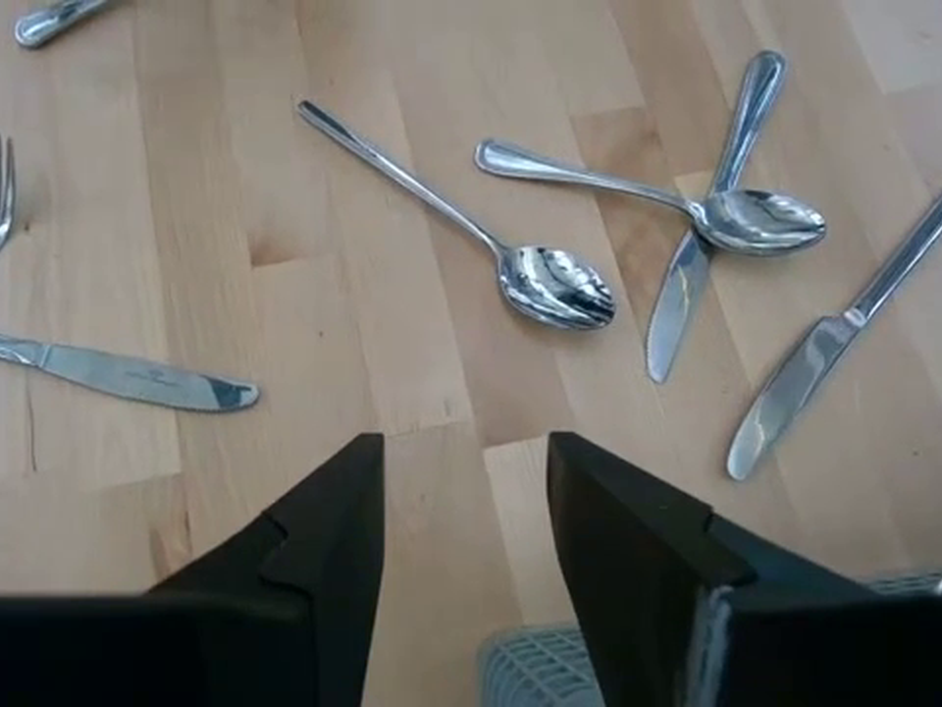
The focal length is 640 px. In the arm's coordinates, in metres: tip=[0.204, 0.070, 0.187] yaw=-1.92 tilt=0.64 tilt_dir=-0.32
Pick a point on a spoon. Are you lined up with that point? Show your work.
Spoon: at (558, 293)
Going straight down, the gripper lands at: (445, 504)
Error right in the image ≈ 0.055 m
Error up in the image ≈ 0.097 m
Image right, in the arm's axes = (cos(yaw), sin(yaw)) = (cos(-1.92), sin(-1.92)) = (-0.342, -0.940)
Image up, in the arm's axes = (-sin(yaw), cos(yaw)) = (0.940, -0.342)
Move = error right × image right + error up × image up = 0.055 × (-0.342, -0.940) + 0.097 × (0.940, -0.342) = (0.072, -0.085) m
New position = tip + move = (0.204, 0.070) + (0.072, -0.085) = (0.276, -0.015) m
Distance to move = √(0.072² + (-0.085)²) = 0.111 m
Lined up (within 0.02 m)? 0.111 ≥ 0.02, so no
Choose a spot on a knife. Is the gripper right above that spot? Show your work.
Knife: at (797, 380)
Going straight down, the gripper lands at: (445, 504)
Error right in the image ≈ 0.178 m
Error up in the image ≈ 0.060 m
Image right, in the arm's axes = (cos(yaw), sin(yaw)) = (cos(-1.92), sin(-1.92)) = (-0.342, -0.940)
Image up, in the arm's axes = (-sin(yaw), cos(yaw)) = (0.940, -0.342)
Move = error right × image right + error up × image up = 0.178 × (-0.342, -0.940) + 0.060 × (0.940, -0.342) = (-0.004, -0.188) m
New position = tip + move = (0.204, 0.070) + (-0.004, -0.188) = (0.200, -0.118) m
Distance to move = √((-0.004)² + (-0.188)²) = 0.188 m
Lined up (within 0.02 m)? 0.188 ≥ 0.02, so no
